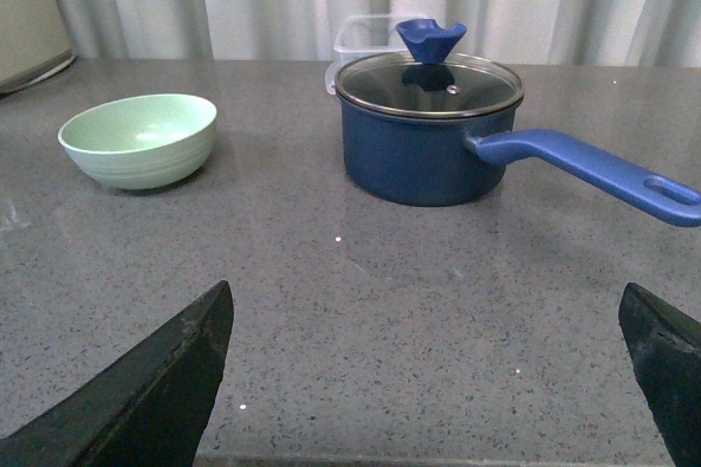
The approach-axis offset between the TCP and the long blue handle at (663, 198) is 14.0 cm.
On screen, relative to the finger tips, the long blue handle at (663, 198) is higher.
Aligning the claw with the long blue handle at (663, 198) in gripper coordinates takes 14.4 cm to the right and 6.0 cm down.
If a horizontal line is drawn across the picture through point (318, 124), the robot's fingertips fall below it.
